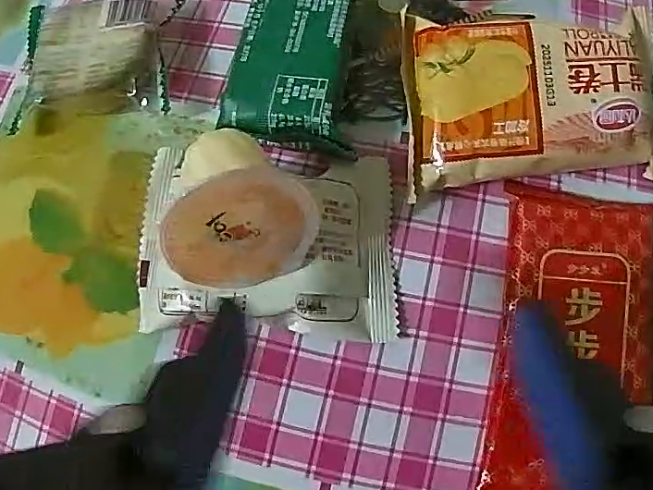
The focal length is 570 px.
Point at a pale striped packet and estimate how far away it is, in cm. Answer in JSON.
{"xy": [96, 52], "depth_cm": 20.5}
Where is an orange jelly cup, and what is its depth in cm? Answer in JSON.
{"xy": [244, 242], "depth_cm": 15.6}
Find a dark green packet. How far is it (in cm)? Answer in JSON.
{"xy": [294, 62], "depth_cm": 19.5}
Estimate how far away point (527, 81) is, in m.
0.18
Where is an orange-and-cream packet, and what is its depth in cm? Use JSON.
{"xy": [529, 104], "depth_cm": 18.2}
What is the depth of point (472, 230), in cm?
19.6
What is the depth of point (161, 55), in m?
0.21
